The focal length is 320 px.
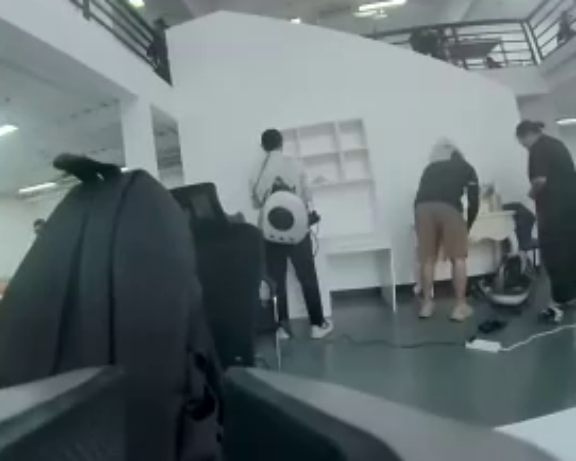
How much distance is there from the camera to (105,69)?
2047mm

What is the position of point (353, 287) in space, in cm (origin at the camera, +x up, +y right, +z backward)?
(-59.9, 69.9, -350.0)

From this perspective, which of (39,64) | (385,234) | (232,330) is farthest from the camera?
(385,234)

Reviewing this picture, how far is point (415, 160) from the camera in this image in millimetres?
3329

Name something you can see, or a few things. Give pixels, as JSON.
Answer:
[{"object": "dark backpack", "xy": [109, 287]}]

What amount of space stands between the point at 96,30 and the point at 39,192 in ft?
11.054

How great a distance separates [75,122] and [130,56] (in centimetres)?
112.6

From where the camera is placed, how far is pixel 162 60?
3.370 m

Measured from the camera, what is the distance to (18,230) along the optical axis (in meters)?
4.024

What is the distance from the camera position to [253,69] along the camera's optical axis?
3307mm

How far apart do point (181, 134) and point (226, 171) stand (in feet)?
2.315

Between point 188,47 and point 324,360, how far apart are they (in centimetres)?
354.0

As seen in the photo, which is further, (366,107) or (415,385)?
(366,107)

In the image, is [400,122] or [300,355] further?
[400,122]

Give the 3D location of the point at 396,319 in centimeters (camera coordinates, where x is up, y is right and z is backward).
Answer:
(-75.0, 93.4, -280.1)

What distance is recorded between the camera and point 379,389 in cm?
175.8

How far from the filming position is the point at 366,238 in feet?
10.497

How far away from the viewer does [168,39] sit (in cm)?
333.3
